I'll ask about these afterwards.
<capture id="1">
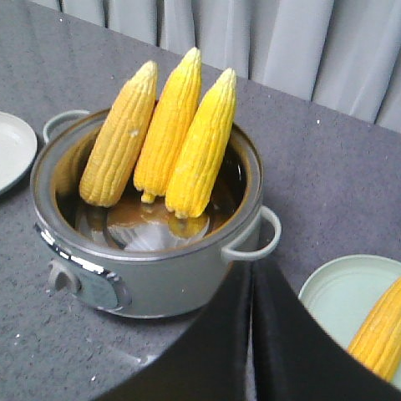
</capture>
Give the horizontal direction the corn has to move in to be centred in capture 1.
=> right
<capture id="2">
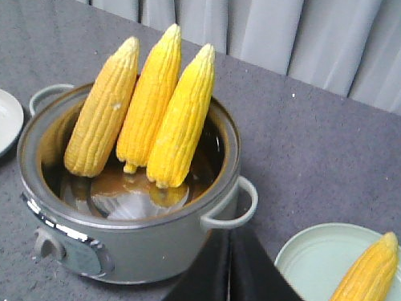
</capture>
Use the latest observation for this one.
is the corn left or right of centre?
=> left
